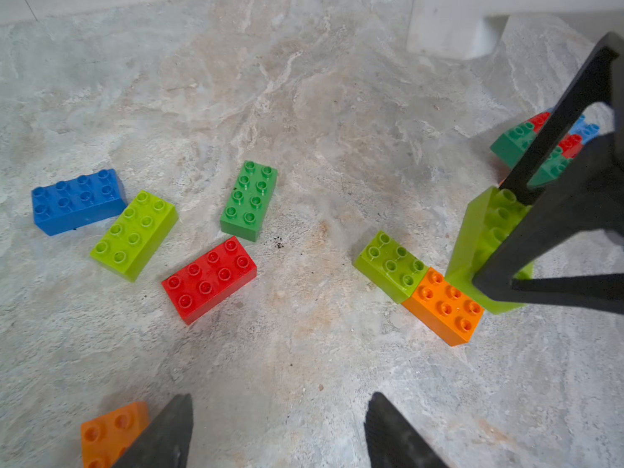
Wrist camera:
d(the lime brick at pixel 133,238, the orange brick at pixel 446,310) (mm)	234
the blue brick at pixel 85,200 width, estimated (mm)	36
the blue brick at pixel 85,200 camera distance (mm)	216
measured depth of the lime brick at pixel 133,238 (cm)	21
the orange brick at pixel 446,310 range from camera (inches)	8
